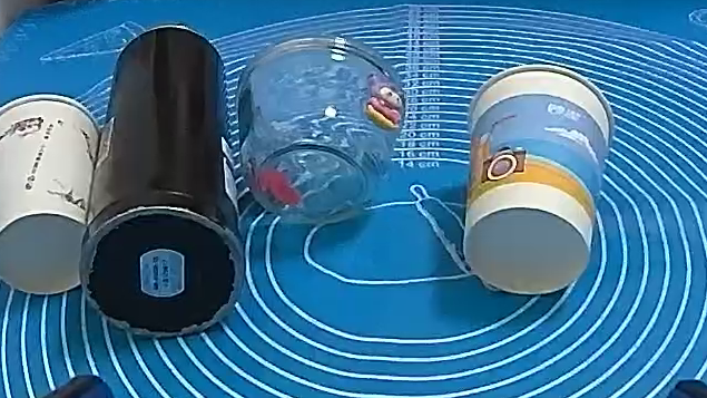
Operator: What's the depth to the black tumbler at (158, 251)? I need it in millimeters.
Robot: It's 321 mm away.
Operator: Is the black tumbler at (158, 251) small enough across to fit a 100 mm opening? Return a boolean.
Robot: true
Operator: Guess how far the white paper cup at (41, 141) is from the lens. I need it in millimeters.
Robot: About 367 mm from the camera.
